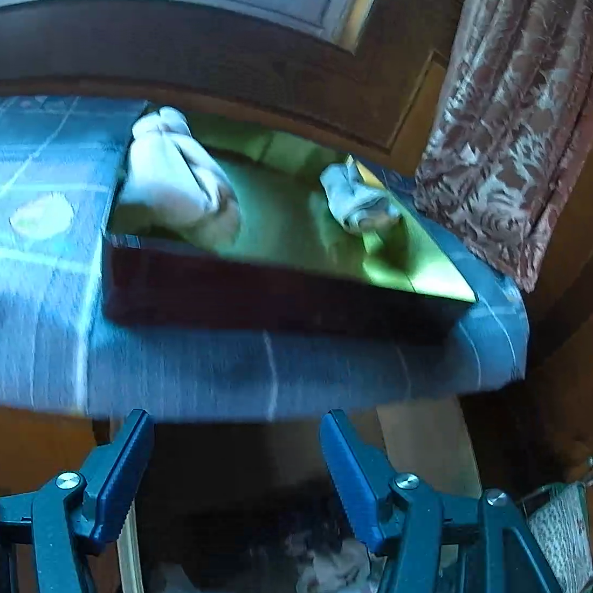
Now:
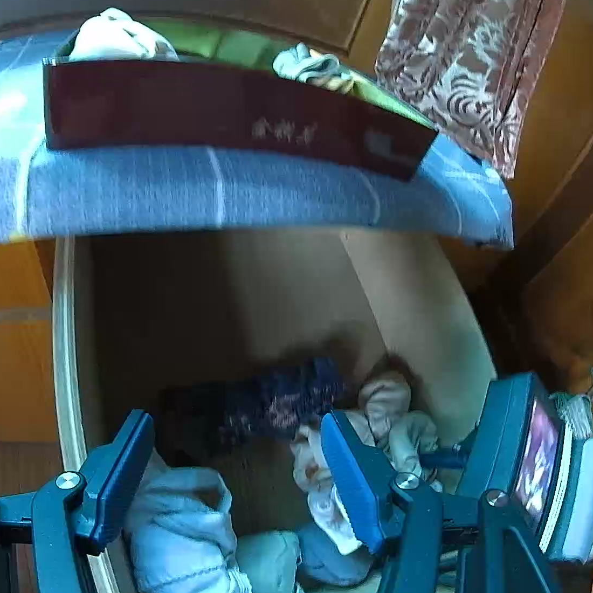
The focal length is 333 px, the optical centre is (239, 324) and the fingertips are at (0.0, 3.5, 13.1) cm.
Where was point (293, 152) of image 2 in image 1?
[339, 332]
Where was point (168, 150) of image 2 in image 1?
[226, 339]
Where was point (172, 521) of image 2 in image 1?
out of view
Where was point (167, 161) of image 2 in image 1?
[227, 355]
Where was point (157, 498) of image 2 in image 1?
out of view
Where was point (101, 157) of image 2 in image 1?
[161, 341]
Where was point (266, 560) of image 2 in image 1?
out of view
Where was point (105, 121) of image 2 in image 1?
[165, 305]
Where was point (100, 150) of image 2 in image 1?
[158, 329]
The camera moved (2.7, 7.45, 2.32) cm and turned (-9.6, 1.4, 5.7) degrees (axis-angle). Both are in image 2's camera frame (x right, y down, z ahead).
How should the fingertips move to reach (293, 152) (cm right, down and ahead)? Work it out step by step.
Same point in image 1: (339, 332)
Lens distortion: too large to triangulate
Depth by eye ~ 18.8 cm
Right of the camera ~ 3.4 cm
Down from the camera ~ -10.8 cm
From the fingertips = (right, down, depth) - fingertips = (3.4, -10.8, 18.8) - (0.0, 3.5, 13.1) = (3.4, -14.3, 5.7) cm
Between the fingers? no
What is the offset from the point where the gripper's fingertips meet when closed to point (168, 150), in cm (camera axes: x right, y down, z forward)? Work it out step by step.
Same point in image 1: (226, 339)
Lens distortion: too large to triangulate
Depth by eye ~ 16.6 cm
Right of the camera ~ -4.0 cm
Down from the camera ~ -9.8 cm
From the fingertips = (right, down, depth) - fingertips = (-4.0, -9.8, 16.6) - (0.0, 3.5, 13.1) = (-4.0, -13.3, 3.5) cm
Between the fingers? no
